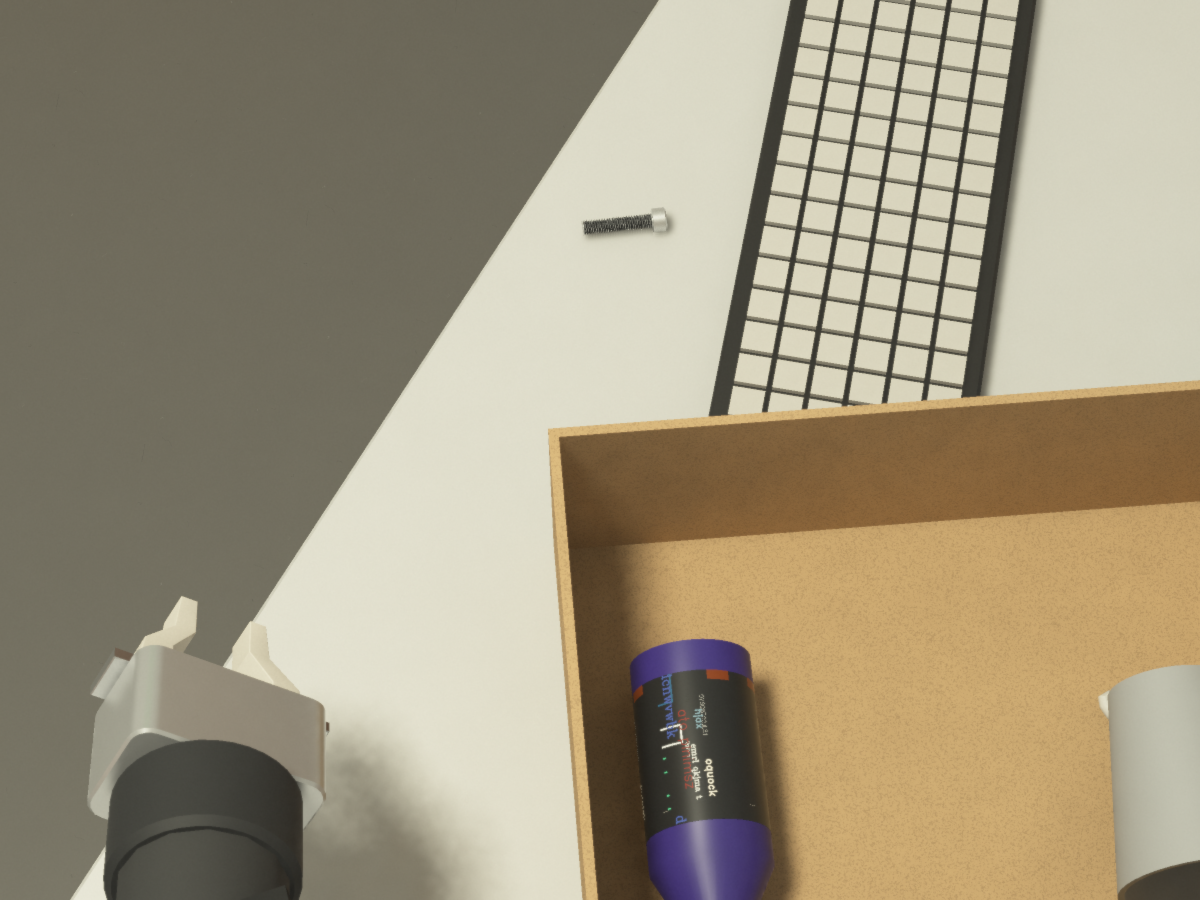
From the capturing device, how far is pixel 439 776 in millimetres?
1182

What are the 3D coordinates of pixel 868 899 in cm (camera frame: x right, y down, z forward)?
(12.1, 20.3, 115.1)

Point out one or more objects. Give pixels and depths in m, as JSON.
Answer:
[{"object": "keyboard", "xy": [877, 206], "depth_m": 1.309}]

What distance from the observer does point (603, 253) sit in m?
1.313

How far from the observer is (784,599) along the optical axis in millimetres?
1220

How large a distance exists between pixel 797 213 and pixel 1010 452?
0.643ft

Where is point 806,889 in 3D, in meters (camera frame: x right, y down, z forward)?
(0.093, 0.199, 1.154)

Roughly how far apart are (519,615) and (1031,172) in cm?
36.6

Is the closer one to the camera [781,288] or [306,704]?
[306,704]

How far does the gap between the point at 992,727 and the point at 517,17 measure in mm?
1316

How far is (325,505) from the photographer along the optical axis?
213.3 centimetres

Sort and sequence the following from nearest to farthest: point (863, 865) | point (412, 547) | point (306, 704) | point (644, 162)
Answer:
point (306, 704)
point (863, 865)
point (412, 547)
point (644, 162)

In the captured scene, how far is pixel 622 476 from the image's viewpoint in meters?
1.168

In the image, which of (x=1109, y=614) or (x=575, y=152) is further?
(x=575, y=152)

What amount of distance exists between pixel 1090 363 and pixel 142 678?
53.5cm

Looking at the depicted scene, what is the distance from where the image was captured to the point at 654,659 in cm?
115.2

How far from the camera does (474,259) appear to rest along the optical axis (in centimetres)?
224.4

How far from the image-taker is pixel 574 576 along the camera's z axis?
1226mm
